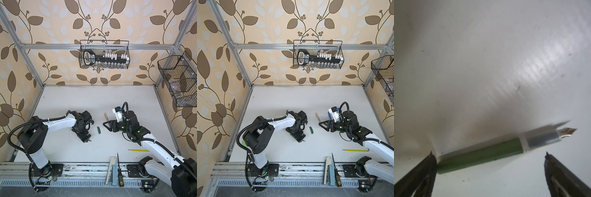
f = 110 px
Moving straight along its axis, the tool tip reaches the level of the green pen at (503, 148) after 6 millimeters.
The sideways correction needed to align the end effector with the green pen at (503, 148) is 12 millimeters to the right.
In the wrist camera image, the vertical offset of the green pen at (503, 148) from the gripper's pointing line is 7 millimeters up.
